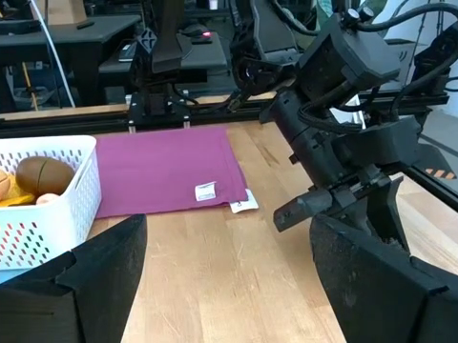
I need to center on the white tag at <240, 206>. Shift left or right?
Right
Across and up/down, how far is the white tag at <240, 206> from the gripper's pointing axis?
Right: 3.7 cm and down: 11.2 cm
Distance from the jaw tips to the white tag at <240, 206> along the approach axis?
Around 25.1 cm
